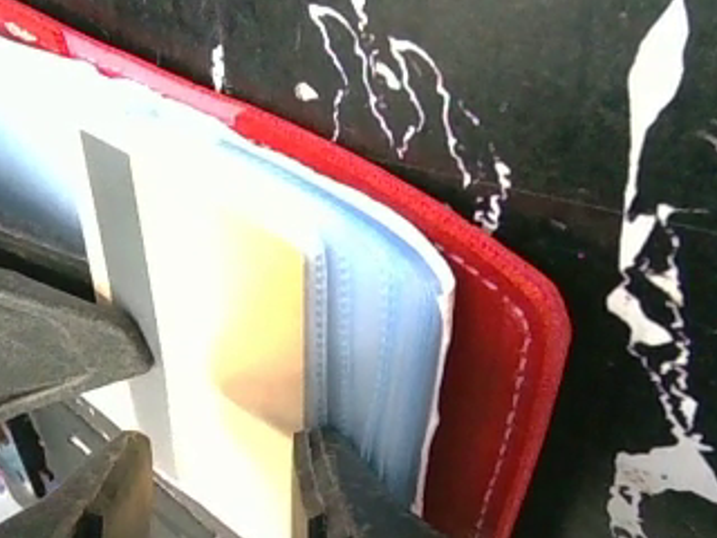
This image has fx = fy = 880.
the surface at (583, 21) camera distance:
9 cm.
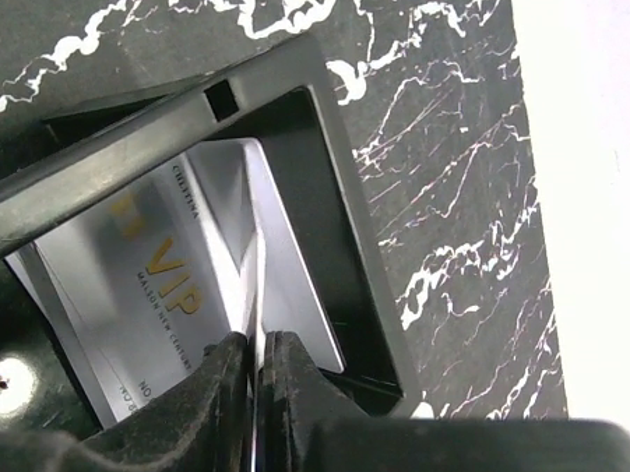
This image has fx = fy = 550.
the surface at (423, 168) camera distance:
32 cm.
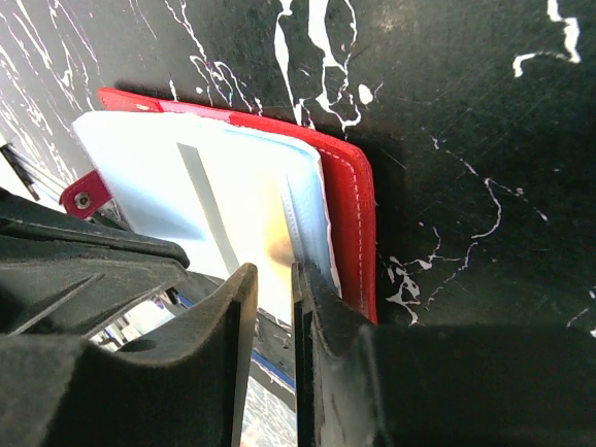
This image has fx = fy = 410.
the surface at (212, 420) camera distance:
7 cm.
